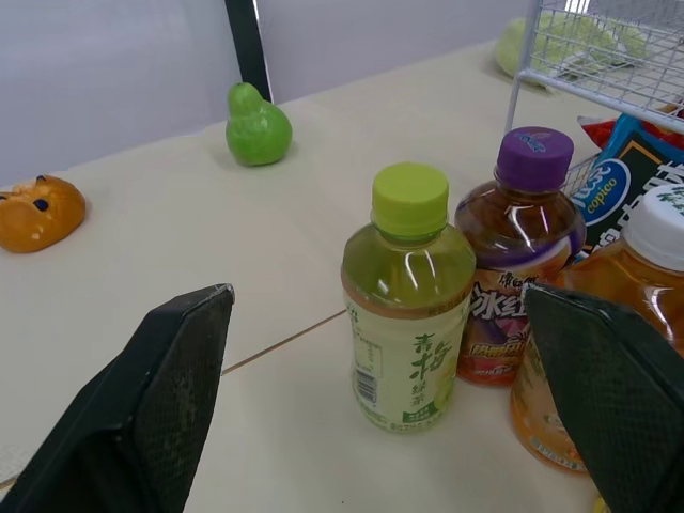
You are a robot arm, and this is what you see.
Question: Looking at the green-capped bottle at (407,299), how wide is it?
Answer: 56 mm.

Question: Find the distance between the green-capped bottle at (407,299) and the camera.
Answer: 171 mm.

